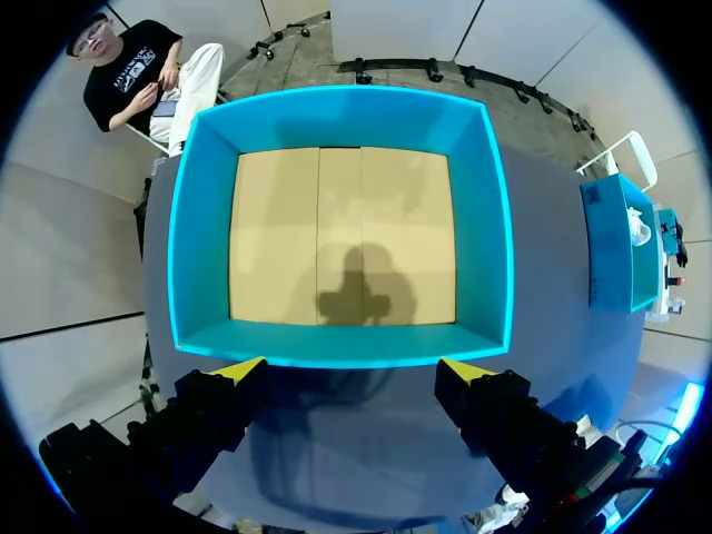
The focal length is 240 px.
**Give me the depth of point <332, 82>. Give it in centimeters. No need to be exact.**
111 centimeters.

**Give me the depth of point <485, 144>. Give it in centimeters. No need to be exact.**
22 centimeters.

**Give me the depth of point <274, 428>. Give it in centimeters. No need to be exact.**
34 centimeters.

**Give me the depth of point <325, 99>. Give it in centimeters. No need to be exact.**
22 centimeters.

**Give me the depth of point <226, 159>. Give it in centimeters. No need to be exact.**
30 centimeters.

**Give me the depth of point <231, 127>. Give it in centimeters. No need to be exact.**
25 centimeters.

